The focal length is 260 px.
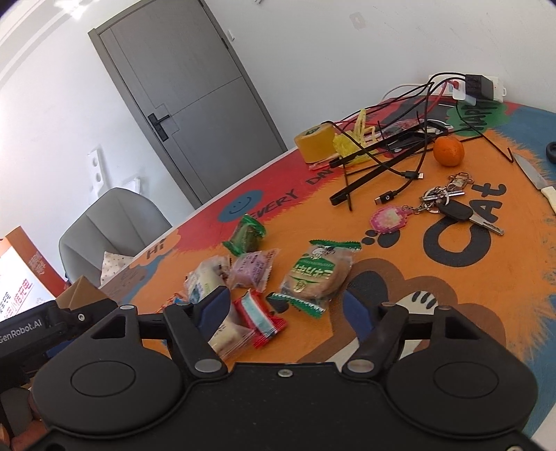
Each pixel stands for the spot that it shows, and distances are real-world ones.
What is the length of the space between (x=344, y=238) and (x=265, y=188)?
0.25 m

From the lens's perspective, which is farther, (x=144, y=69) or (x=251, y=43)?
(x=144, y=69)

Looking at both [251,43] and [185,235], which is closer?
[185,235]

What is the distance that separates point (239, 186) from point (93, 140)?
1.68 meters

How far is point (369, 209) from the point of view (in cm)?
29.2

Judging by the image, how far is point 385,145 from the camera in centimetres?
38.2

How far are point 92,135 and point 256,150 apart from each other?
131.3 cm

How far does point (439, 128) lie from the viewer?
347mm

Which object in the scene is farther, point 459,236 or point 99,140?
point 99,140

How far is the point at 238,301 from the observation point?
9.90 inches

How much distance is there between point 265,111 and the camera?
6.118 ft

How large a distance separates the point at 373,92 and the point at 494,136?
582 mm

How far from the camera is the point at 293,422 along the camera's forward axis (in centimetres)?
4.0

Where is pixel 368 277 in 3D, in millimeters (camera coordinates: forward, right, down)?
(219, 73, 42)

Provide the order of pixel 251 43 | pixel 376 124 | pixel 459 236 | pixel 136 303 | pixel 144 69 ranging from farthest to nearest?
pixel 144 69 > pixel 251 43 > pixel 376 124 > pixel 136 303 > pixel 459 236

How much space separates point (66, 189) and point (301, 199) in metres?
2.04

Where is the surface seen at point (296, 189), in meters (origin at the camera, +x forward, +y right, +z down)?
(0.420, 0.018, -0.065)

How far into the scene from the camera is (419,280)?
0.19m

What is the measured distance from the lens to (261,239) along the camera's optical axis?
34.7 centimetres

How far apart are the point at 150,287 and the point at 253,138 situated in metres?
1.73

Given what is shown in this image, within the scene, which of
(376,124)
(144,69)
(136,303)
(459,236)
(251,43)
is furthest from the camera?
(144,69)

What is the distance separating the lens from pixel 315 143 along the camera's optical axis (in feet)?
1.46

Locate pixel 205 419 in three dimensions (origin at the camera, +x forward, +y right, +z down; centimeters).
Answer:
(3.9, -1.6, 3.7)
